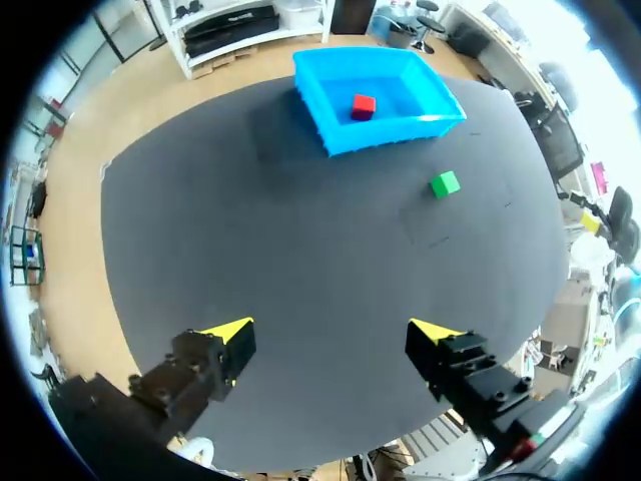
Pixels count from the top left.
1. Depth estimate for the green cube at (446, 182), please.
10.1 inches.
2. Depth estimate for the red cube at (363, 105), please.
9.7 inches.
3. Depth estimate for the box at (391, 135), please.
10.0 inches.
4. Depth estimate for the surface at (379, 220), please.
10.6 inches.
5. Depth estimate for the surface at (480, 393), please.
1.5 inches.
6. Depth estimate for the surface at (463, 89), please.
13.1 inches.
